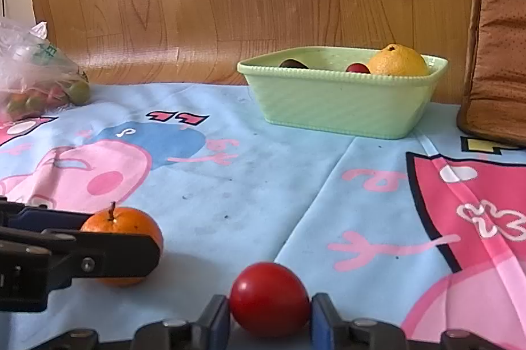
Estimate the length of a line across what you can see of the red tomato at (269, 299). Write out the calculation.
Real size ≈ 2.5 cm
Edges: (269, 262), (269, 337)
Size in the image = 337 - 262 = 75 px
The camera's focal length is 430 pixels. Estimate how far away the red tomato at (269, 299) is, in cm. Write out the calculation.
Depth = focal length × real size / size in the image = 430 × 2.5 / 75 = 14.3 cm
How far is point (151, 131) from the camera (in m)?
0.378
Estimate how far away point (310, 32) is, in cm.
50.1
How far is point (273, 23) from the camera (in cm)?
51.3
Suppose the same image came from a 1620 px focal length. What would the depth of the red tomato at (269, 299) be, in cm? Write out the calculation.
Depth = focal length × real size / size in the image = 1620 × 2.5 / 75 = 54.0 cm
